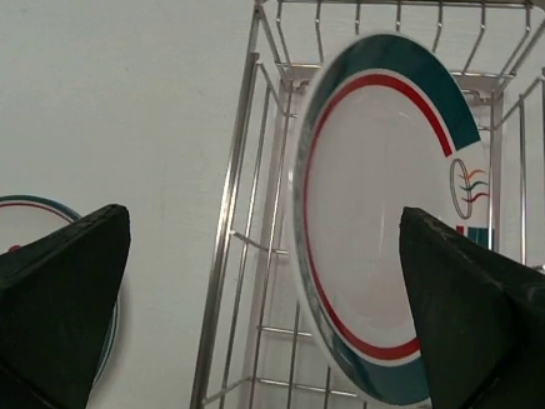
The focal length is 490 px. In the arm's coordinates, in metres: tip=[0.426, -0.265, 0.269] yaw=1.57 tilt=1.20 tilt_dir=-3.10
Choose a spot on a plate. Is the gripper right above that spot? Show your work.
Plate: at (386, 139)
Where the gripper would land: (284, 246)
Offset right in the picture ≈ 0.052 m
Offset up in the picture ≈ 0.069 m
Picture right, in the arm's axes = (cos(yaw), sin(yaw)) = (cos(1.57), sin(1.57)) = (0.001, 1.000)
Picture up, in the arm's axes = (-sin(yaw), cos(yaw)) = (-1.000, 0.001)
Move = offset right · picture right + offset up · picture up = 0.052 · (0.001, 1.000) + 0.069 · (-1.000, 0.001) = (-0.069, 0.052) m
Goal = tip + move = (0.426, -0.265) + (-0.069, 0.052) = (0.357, -0.213) m
Length of the move = √((-0.069)² + 0.052²) = 0.086 m
Lined up (within 0.02 m)? 0.086 ≥ 0.02, so no
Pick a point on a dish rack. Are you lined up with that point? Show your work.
Dish rack: at (268, 395)
Where the gripper would land: (284, 246)
Offset right in the picture ≈ -0.033 m
Offset up in the picture ≈ -0.084 m
Picture right, in the arm's axes = (cos(yaw), sin(yaw)) = (cos(1.57), sin(1.57)) = (0.001, 1.000)
Picture up, in the arm's axes = (-sin(yaw), cos(yaw)) = (-1.000, 0.001)
Move = offset right · picture right + offset up · picture up = -0.033 · (0.001, 1.000) + (-0.084) · (-1.000, 0.001) = (0.084, -0.033) m
Goal = tip + move = (0.426, -0.265) + (0.084, -0.033) = (0.510, -0.298) m
Length of the move = √(0.084² + (-0.033)²) = 0.090 m
Lined up (within 0.02 m)? 0.090 ≥ 0.02, so no
